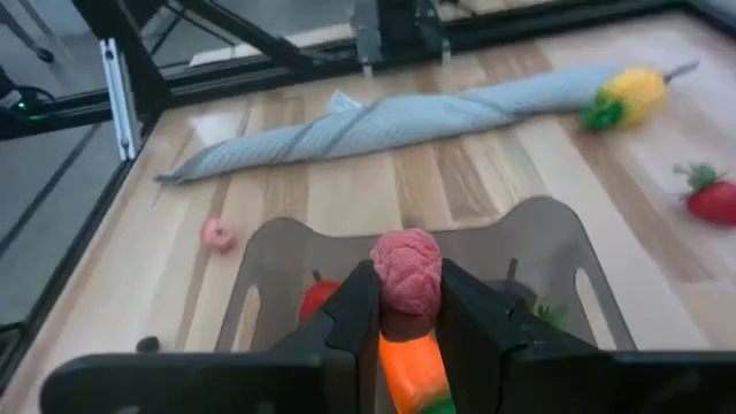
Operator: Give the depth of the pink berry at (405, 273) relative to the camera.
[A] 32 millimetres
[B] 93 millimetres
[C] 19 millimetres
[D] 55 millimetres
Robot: B
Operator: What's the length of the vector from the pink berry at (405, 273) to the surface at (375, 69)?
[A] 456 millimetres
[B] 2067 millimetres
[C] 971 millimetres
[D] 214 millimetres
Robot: A
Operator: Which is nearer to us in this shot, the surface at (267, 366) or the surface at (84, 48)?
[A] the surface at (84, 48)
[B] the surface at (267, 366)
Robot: B
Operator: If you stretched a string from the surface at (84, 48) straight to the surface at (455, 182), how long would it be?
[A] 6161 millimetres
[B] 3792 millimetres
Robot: B
